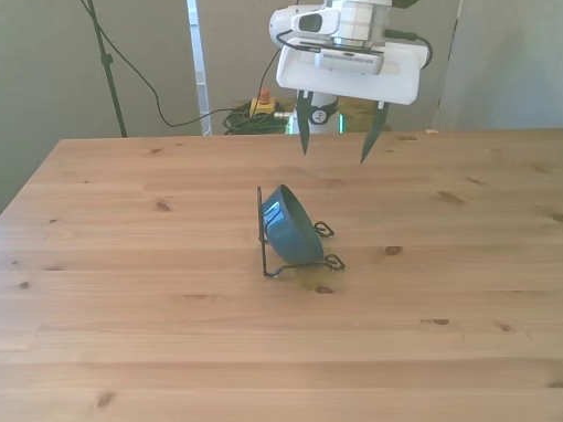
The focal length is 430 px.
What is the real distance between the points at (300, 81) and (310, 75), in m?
0.016
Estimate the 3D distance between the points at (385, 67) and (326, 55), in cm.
8.4
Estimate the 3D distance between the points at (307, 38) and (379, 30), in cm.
9.5
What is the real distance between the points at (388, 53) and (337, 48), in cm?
6.9
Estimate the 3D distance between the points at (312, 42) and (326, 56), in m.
0.030
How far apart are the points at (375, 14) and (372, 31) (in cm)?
2.1
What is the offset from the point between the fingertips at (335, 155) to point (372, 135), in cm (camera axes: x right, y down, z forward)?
4.9, -2.8, -3.5
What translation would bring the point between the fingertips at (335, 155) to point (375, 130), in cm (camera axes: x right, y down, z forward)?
5.3, -3.5, -3.9
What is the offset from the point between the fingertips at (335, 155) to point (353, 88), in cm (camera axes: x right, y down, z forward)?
1.6, -9.3, -5.8
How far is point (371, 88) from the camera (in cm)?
60.9
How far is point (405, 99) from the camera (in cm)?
60.3
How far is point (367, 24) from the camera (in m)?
0.561
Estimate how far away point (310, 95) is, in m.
0.639
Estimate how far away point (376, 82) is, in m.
0.604
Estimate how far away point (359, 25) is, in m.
0.561
